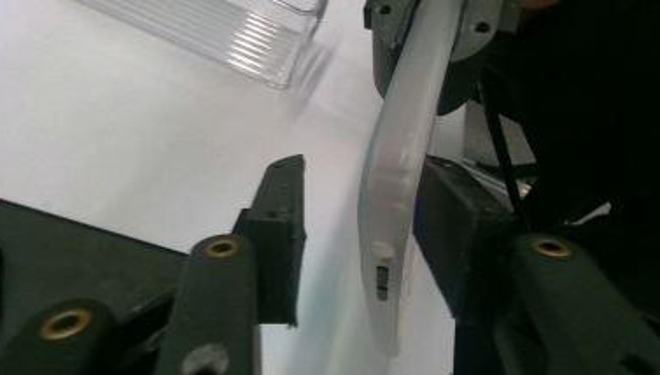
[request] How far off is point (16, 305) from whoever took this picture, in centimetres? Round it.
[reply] 16 cm.
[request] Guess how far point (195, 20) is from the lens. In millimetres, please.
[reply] 338 mm.
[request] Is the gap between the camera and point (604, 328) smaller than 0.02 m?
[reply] Nope.
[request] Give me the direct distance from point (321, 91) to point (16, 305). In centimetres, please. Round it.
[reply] 25 cm.
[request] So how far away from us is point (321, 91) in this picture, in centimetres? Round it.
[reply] 34 cm.
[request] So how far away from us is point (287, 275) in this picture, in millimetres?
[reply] 81 mm.
